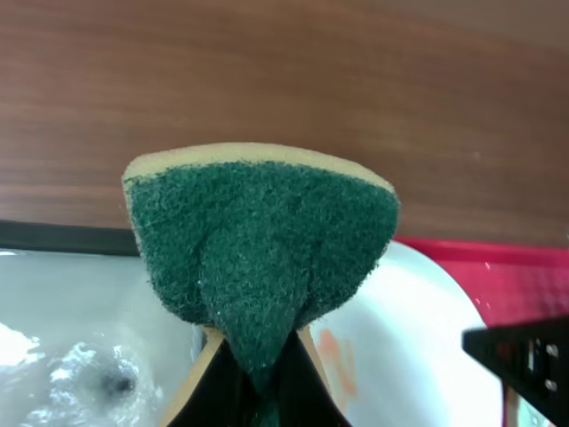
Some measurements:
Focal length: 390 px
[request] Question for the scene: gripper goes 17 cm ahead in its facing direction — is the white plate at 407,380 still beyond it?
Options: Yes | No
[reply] No
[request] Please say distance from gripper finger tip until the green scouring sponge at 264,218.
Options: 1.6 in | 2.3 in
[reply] 1.6 in
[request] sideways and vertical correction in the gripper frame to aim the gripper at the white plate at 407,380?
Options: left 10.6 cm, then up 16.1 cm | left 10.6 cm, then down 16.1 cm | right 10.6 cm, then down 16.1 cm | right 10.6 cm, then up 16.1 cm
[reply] right 10.6 cm, then down 16.1 cm
